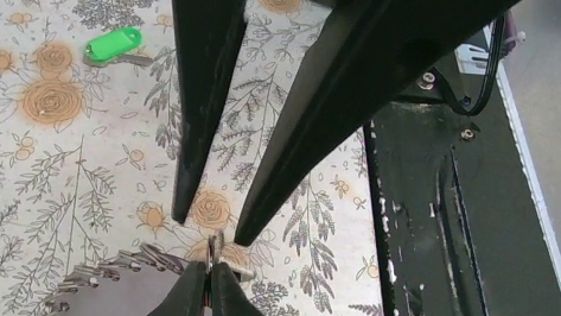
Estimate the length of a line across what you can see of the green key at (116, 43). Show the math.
Real span ≈ 4.9 cm
Opposite edges: (86, 57), (142, 33)
Apparent span = √((142 − 86)² + (57 − 33)²) = 61 px
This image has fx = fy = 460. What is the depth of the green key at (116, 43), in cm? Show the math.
Depth = focal length × real span ÷ apparent span = 460 × 4.9 ÷ 61 = 37.0 cm
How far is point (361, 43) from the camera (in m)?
0.090
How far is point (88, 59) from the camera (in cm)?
35.1
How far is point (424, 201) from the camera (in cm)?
32.9
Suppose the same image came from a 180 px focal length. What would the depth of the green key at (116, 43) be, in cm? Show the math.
Depth = focal length × real span ÷ apparent span = 180 × 4.9 ÷ 61 = 14.5 cm
